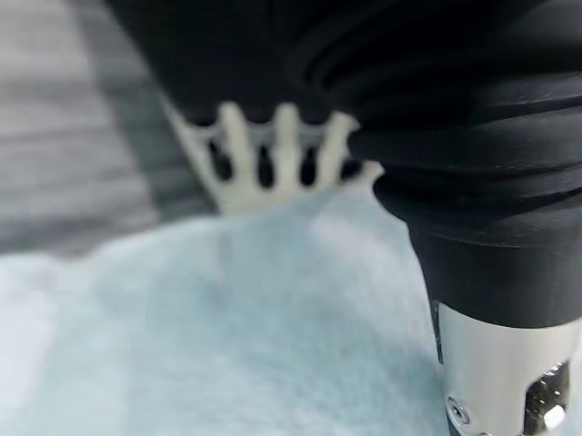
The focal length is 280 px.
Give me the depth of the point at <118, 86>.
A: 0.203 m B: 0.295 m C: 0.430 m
B: 0.295 m
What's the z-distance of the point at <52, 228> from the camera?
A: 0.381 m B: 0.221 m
B: 0.221 m
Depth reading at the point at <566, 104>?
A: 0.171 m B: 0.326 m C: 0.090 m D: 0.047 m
D: 0.047 m
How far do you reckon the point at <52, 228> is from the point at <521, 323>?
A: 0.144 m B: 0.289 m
B: 0.289 m
